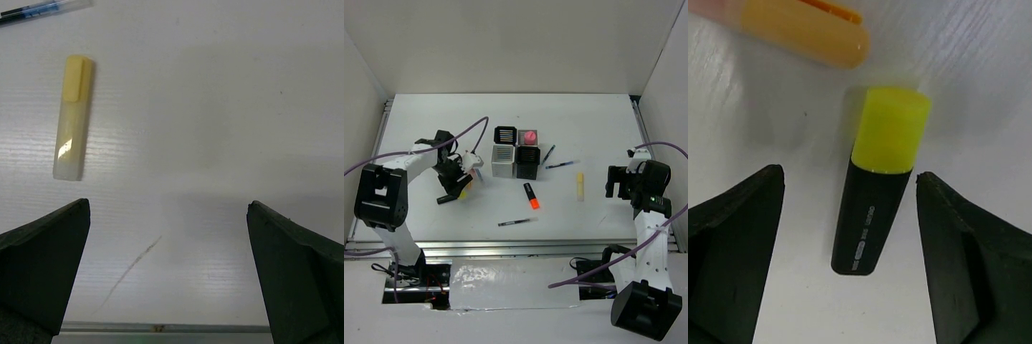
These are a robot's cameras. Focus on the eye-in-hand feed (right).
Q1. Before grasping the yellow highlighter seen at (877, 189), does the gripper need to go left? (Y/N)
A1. N

